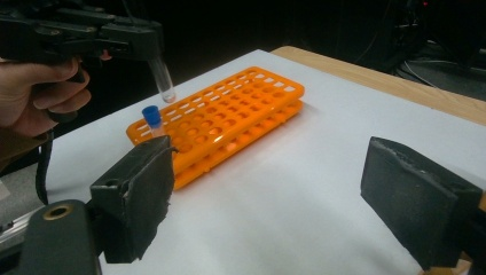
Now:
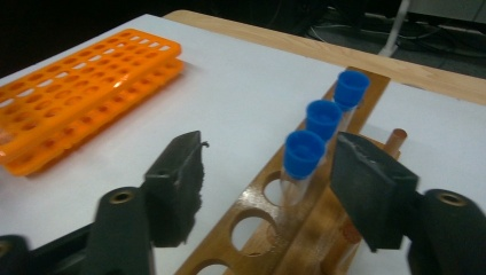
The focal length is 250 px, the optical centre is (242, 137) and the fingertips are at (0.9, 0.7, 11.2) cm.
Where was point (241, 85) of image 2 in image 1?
[360, 131]
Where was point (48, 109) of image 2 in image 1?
[196, 136]
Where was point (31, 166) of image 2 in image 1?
[180, 183]
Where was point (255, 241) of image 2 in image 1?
out of view
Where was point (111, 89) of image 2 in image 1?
[246, 125]
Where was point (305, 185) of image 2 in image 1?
out of view
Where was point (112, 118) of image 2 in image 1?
[240, 149]
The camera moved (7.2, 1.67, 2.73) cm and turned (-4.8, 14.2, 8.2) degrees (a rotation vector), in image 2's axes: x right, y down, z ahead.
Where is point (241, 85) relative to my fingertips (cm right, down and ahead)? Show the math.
In image 1: (360, 131)
Lens distortion: small
Without the rotation = (360, 131) rotated by (4.8, -14.2, -8.2) degrees = (288, 100)
Shift in x = 288 − 241 = 47 px
Pixels from centre = 288 − 242 = 46 px
Depth = (focal length × move right − pixels from centre × move ahead) ÷ shift = (250 × 7.2 − 46 × 2.73) ÷ 47 = (1800 − 125.58) ÷ 47 = 1674.42 ÷ 47 = 35.6 cm
Right of the camera = (x − centre x) × depth ÷ focal length = (241 − 242) × 35.6 ÷ 250 = -0.1 cm
Down from the camera = (y − centre y) × depth ÷ focal length = (85 − 137) × 35.6 ÷ 250 = -7.4 cm
Offset = (right, down, depth) − fingertips = (-0.1, -7.4, 35.6) − (0.9, 0.7, 11.2) = (-1.0, -8.1, 24.4) cm
Between the fingers? no
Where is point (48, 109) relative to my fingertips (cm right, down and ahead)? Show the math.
In image 1: (196, 136)
Lens distortion: small
Without the rotation = (196, 136) rotated by (4.8, -14.2, -8.2) degrees = (126, 126)
Shift in x = 126 − 48 = 78 px
Pixels from centre = 126 − 242 = -116 px
Depth = (focal length × move right − pixels from centre × move ahead) ÷ shift = (250 × 7.2 − (-116) × 2.73) ÷ 78 = (1800 − (-316.68)) ÷ 78 = 2116.68 ÷ 78 = 27.1 cm
Right of the camera ≈ -21.2 cm
Down from the camera ≈ -3.0 cm
Offset = (right, down, depth) − fingertips = (-21.2, -3.0, 27.1) − (0.9, 0.7, 11.2) = (-22.1, -3.7, 15.9) cm
Between the fingers? no
